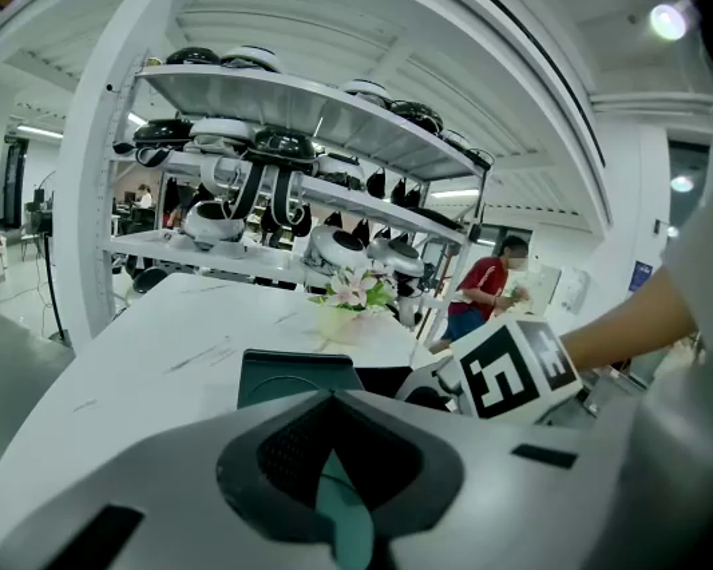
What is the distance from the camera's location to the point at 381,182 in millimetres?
1502

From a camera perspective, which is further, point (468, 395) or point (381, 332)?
point (381, 332)

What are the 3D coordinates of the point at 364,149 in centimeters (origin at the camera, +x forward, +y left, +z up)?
(127.0, -7.6, 95.0)

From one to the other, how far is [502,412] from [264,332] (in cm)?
38.8

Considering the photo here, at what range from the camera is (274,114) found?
93.0 cm

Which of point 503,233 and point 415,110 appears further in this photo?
point 503,233

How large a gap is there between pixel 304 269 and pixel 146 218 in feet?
6.354

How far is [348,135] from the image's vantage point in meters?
1.109

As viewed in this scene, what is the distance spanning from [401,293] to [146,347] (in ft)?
3.376

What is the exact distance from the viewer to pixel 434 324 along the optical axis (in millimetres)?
1334

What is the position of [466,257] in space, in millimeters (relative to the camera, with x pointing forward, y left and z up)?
(1218, -695, 172)

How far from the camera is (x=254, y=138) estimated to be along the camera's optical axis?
2.196 ft

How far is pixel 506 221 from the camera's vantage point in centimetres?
392.9

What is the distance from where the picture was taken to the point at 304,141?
747 mm

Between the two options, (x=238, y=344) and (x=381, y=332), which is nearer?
(x=238, y=344)

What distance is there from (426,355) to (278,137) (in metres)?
0.919

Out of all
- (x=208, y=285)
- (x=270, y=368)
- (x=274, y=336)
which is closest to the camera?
(x=270, y=368)

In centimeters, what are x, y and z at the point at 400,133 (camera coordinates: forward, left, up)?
(91.4, -24.9, 78.8)

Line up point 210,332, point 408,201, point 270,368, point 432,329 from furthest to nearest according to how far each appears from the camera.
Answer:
point 408,201 > point 432,329 > point 210,332 > point 270,368

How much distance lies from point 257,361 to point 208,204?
106.4 cm

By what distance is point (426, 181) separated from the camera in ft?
5.155

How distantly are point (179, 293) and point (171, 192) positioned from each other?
1.292 m

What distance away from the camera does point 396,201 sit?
1585mm
